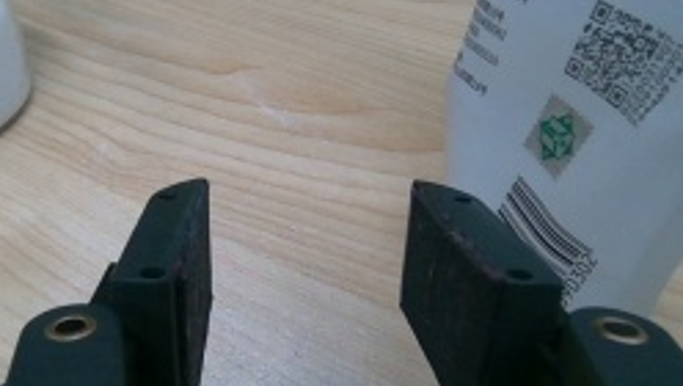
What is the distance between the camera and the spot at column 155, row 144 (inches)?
Approximately 7.7 inches.
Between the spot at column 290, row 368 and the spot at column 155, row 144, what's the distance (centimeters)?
Around 9.3 centimeters, point to point.
